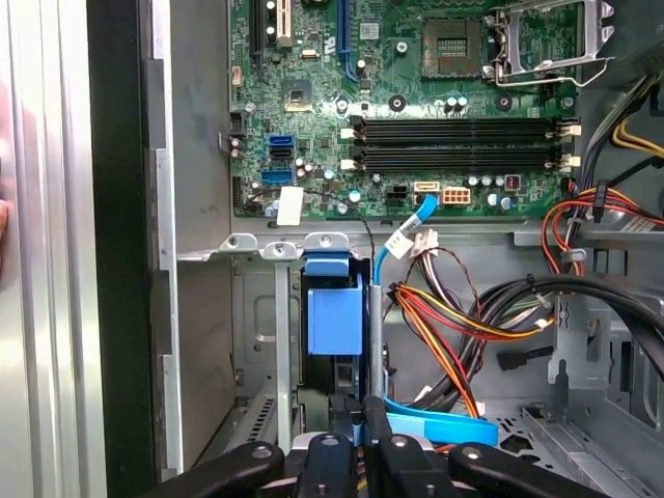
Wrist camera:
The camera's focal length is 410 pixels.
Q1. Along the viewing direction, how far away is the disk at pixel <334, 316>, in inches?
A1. 6.3in.

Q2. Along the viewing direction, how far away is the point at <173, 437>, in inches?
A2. 6.1in.

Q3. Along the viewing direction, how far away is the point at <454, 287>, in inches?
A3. 12.0in.

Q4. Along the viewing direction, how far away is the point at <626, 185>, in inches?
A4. 11.6in.

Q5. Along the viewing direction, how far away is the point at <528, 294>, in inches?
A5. 10.2in.

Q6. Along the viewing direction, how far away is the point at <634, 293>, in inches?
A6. 9.0in.

